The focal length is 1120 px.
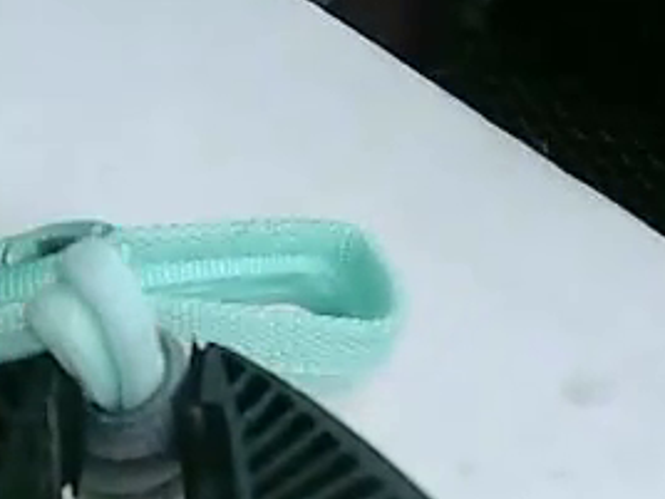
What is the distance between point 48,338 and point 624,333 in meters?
0.391

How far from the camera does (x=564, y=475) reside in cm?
43.4

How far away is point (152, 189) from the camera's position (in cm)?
46.9

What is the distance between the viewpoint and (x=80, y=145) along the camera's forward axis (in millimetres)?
474

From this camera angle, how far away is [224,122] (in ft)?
1.663

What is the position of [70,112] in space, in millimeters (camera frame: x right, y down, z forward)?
(-116, -60, 485)

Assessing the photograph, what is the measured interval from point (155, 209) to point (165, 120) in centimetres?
5.4

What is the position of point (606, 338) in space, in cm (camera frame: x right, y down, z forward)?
(11.1, 3.6, 48.3)

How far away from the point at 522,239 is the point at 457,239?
0.099 feet

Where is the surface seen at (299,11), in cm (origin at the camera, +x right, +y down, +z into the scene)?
(-1.7, -12.3, 57.2)

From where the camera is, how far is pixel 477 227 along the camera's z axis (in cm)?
50.5

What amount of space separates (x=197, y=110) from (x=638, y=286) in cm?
20.8

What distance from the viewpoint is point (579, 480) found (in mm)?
435

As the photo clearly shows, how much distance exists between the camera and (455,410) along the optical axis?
0.438 metres

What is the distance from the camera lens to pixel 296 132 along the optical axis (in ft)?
1.687

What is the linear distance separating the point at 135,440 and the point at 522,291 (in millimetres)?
370

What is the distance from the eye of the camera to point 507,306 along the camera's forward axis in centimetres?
48.0

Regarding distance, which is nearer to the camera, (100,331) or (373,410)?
(100,331)

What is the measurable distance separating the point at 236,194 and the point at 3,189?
0.327 feet
